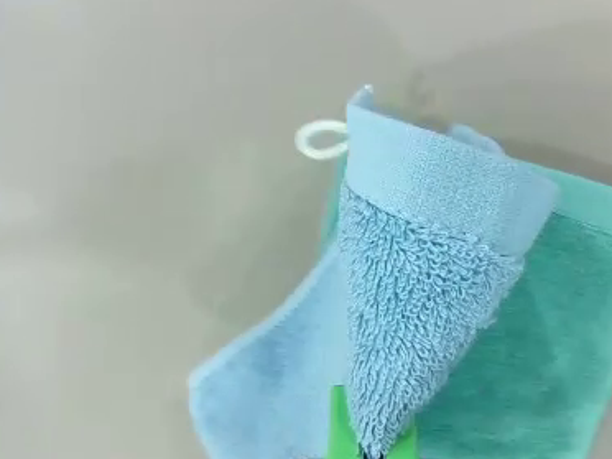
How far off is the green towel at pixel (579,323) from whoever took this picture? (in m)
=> That's 0.264 m.
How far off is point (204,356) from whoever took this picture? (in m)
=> That's 0.363 m.
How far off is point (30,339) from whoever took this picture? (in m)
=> That's 0.415 m.
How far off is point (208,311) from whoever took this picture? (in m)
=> That's 0.361 m.
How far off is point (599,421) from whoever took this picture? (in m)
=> That's 0.262 m.
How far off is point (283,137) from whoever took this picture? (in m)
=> That's 0.340 m.
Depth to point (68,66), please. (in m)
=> 0.393 m.
